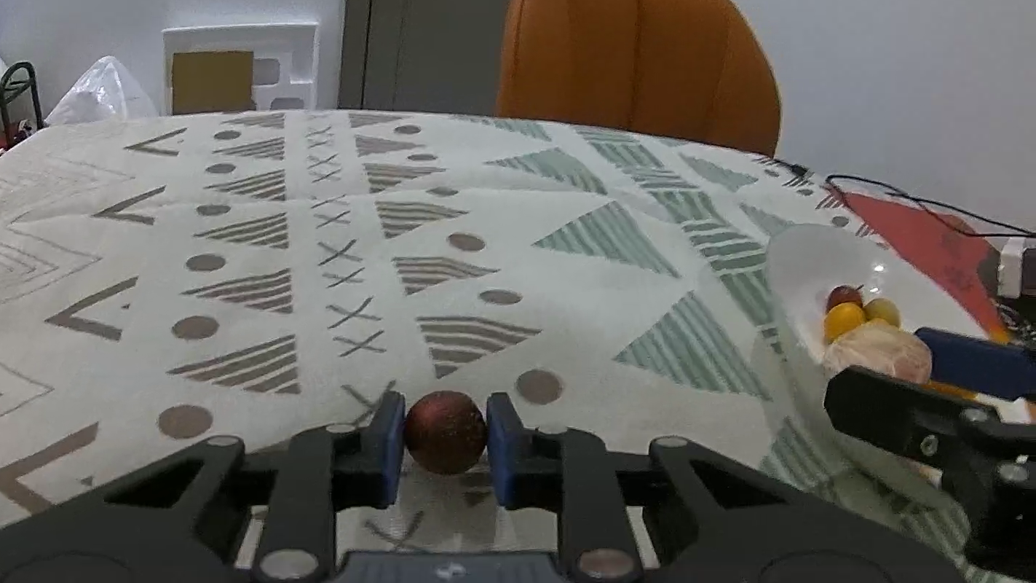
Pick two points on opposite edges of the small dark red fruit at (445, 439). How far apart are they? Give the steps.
Physical span ≈ 2.2 cm
Edge pixels: (445, 390), (445, 474)
Span in the image = 474 − 390 = 84 px
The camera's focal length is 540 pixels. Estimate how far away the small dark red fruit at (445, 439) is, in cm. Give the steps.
Depth = focal length × physical span / span in the image = 540 × 2.2 / 84 = 14.1 cm
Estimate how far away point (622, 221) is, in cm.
30.9
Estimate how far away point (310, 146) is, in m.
0.33
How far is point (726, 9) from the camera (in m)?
0.67
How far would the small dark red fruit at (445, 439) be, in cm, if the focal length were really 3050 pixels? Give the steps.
Depth = focal length × physical span / span in the image = 3050 × 2.2 / 84 = 79.9 cm
